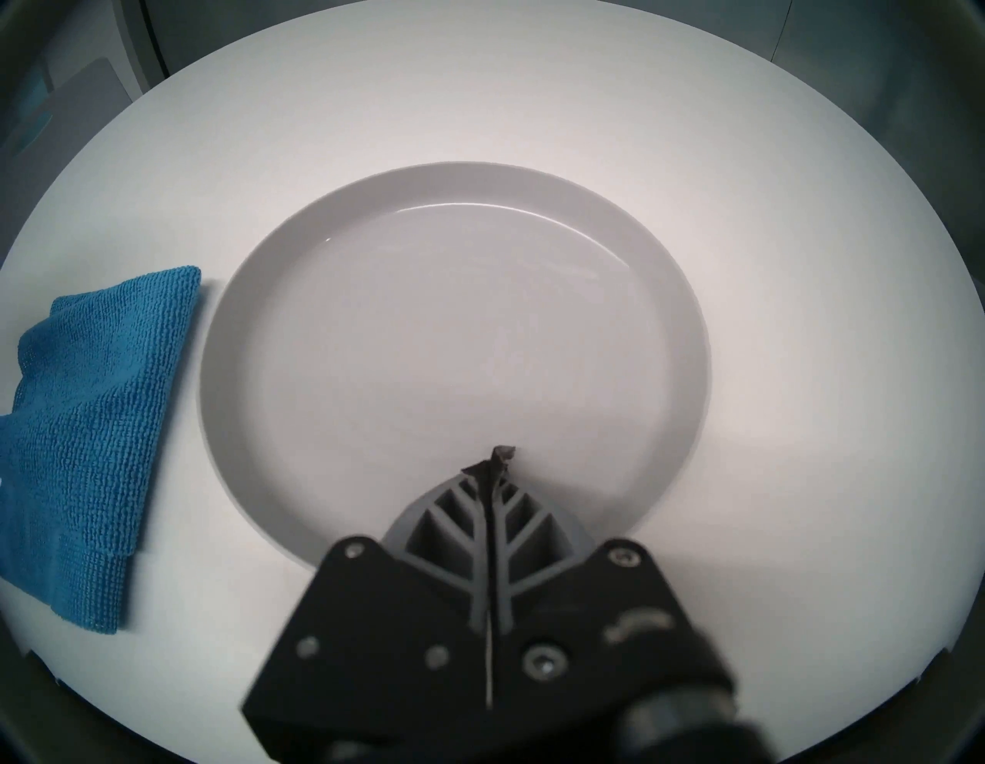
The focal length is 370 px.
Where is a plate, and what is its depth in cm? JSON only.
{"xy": [436, 314], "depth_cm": 15.8}
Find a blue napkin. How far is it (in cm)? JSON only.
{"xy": [117, 375], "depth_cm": 12.5}
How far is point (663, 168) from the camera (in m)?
0.218
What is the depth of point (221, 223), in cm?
19.1
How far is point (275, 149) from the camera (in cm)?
22.8
